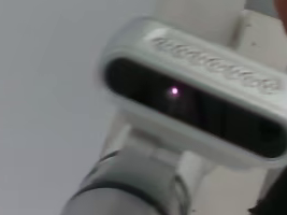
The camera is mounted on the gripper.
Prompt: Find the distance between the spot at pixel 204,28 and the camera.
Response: 139.4 cm.

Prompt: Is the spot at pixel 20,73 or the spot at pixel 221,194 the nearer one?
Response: The spot at pixel 20,73.

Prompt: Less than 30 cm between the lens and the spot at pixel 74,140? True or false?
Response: False.

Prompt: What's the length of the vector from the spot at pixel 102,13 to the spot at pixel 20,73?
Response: 10.2 cm.

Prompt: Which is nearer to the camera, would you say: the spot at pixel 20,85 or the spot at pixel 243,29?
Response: The spot at pixel 20,85.

